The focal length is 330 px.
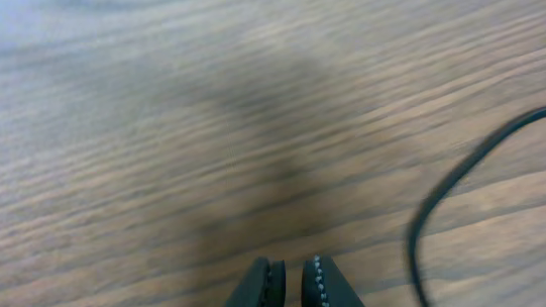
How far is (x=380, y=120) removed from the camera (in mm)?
165

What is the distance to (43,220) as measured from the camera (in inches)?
6.33

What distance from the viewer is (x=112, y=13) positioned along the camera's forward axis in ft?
0.726

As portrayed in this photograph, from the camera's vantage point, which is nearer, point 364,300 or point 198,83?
point 364,300

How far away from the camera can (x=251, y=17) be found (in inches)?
8.13

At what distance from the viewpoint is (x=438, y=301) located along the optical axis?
4.94 inches

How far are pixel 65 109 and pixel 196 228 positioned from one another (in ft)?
0.353

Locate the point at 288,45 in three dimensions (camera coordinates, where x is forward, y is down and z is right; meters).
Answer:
(0.193, -0.063, 0.009)

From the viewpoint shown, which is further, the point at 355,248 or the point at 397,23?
the point at 397,23

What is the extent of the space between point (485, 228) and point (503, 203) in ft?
0.050

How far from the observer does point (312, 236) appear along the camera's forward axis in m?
0.143

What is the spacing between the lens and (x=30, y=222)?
0.161m

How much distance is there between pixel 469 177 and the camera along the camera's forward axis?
14.6 cm

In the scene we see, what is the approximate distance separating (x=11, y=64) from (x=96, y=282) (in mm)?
152

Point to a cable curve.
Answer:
(419, 229)

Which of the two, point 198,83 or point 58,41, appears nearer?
point 198,83

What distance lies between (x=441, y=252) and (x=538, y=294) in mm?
39

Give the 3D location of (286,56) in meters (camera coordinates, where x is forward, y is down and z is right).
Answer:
(0.190, -0.056, 0.008)
